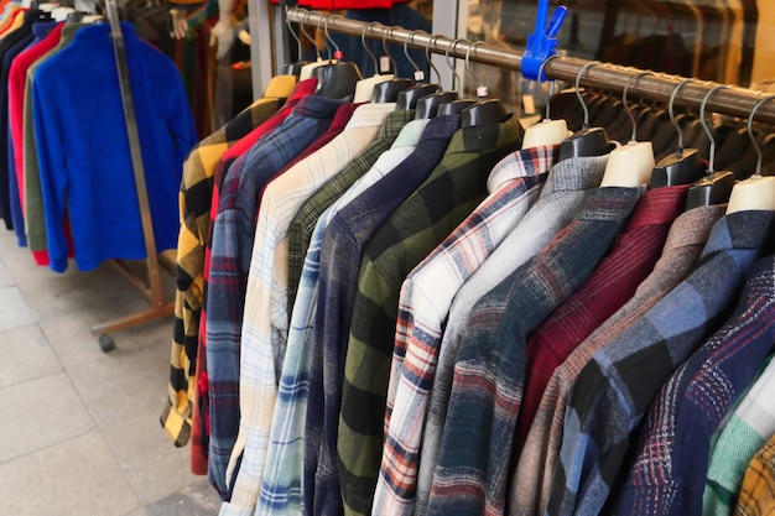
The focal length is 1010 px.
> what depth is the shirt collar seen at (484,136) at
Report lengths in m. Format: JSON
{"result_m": 1.349}
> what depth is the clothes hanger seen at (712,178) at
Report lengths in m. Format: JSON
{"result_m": 1.140}
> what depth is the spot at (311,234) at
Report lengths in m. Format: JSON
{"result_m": 1.420}
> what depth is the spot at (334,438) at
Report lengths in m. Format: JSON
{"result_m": 1.407}
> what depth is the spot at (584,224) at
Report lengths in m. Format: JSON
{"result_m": 1.141}
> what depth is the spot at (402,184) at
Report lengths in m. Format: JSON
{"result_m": 1.336}
